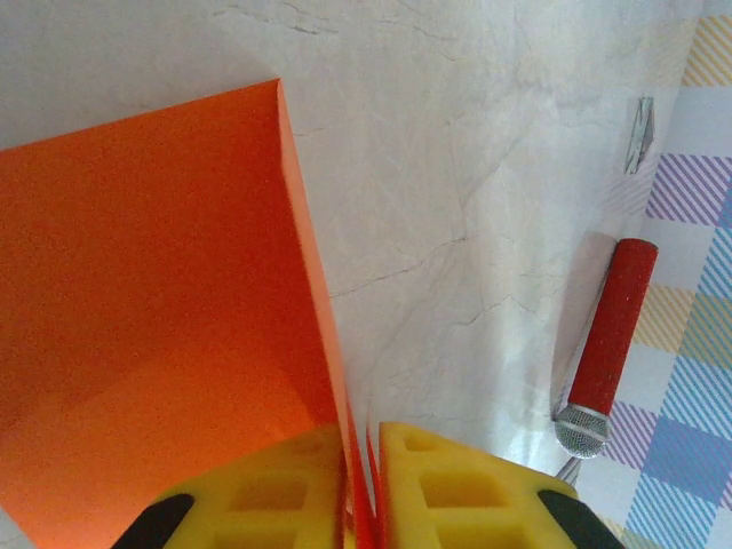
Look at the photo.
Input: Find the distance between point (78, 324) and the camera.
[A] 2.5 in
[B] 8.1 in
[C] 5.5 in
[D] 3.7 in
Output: D
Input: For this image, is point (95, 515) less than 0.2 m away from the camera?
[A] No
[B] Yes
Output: B
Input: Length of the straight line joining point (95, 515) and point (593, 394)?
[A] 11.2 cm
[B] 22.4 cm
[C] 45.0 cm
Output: C
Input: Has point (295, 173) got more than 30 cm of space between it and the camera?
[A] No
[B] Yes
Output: A
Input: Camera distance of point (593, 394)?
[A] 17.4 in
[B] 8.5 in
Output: A
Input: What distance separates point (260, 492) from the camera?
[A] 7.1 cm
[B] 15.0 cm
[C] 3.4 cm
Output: A
